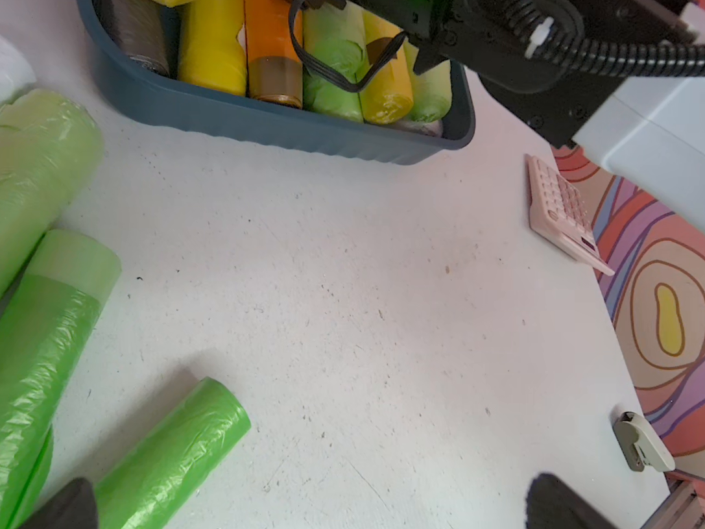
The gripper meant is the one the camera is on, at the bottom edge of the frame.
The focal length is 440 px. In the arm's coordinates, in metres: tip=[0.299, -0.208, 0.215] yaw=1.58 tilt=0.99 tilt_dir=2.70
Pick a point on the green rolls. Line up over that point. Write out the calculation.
Green rolls: at (166, 476)
Spot straight below the gripper: (131, 471)
Error right in the image ~ 0.017 m
Error up in the image ~ -0.003 m
Image right, in the arm's axes = (cos(yaw), sin(yaw)) = (cos(1.58), sin(1.58)) = (-0.009, 1.000)
Image up, in the arm's axes = (-sin(yaw), cos(yaw)) = (-1.000, -0.009)
Move = error right * image right + error up * image up = 0.017 * (-0.009, 1.000) + (-0.003) * (-1.000, -0.009) = (0.003, 0.017) m
Target = tip + move = (0.299, -0.208) + (0.003, 0.017) = (0.302, -0.191) m
Length of the move = sqrt(0.003**2 + 0.017**2) = 0.017 m
Lined up before the move (within 0.02 m)? 0.017 < 0.02, so yes
